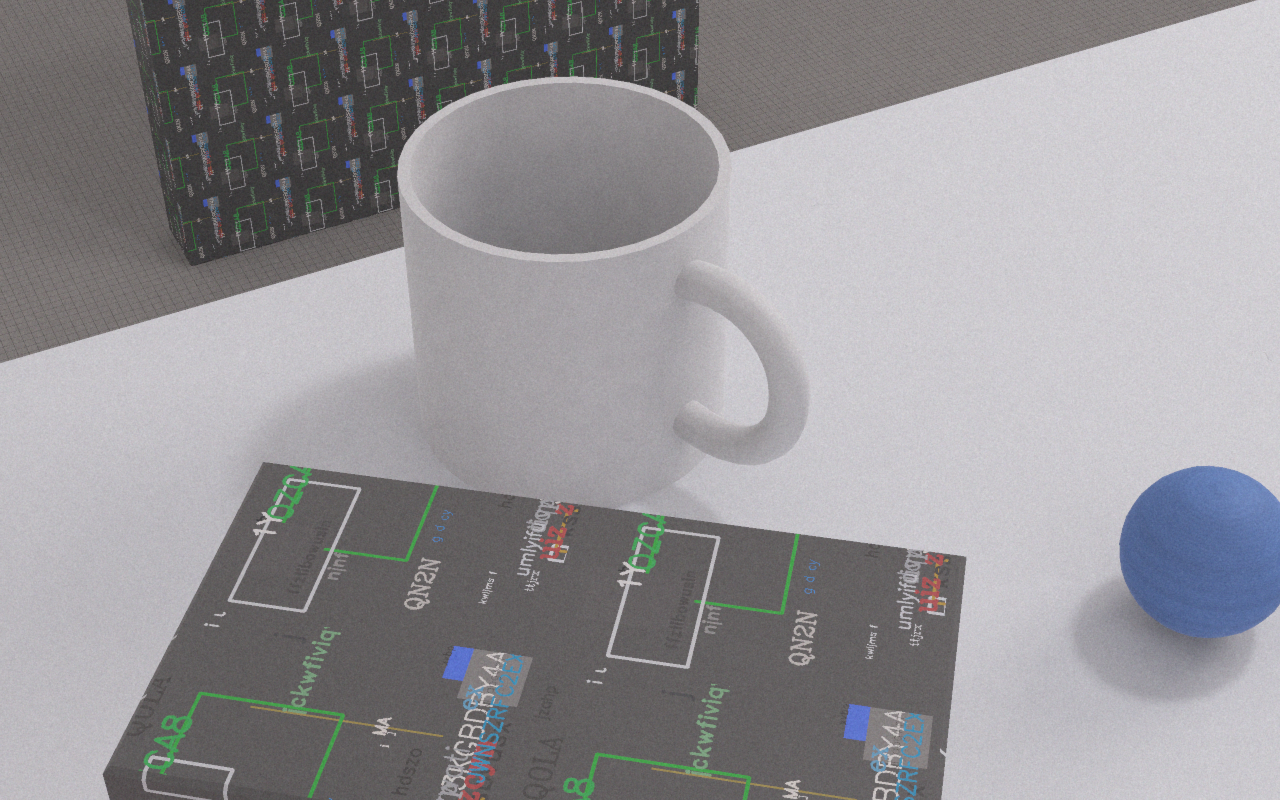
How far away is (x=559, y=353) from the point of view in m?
0.469

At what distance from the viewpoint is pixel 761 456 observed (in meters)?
0.479

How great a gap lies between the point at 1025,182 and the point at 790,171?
73 millimetres

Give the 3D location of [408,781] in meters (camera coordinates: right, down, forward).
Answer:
(-0.028, 0.046, 0.238)

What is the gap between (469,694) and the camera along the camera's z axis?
24.9cm

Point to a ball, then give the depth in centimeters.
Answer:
(1204, 551), 44.2 centimeters

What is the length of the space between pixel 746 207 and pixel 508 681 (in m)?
0.369

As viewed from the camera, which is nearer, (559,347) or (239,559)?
(239,559)

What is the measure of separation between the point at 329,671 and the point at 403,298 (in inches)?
12.82

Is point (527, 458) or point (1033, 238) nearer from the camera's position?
point (527, 458)

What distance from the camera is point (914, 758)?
0.241 meters

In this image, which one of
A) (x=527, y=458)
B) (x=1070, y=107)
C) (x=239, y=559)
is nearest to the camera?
(x=239, y=559)

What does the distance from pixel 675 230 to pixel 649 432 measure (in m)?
0.057

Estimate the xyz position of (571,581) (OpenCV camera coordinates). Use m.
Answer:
(-0.009, 0.024, 0.264)

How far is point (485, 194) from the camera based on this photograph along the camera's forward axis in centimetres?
52.5

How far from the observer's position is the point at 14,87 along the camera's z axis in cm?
237.5

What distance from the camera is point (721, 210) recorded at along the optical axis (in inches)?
18.65

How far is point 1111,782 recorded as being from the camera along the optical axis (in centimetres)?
43.5
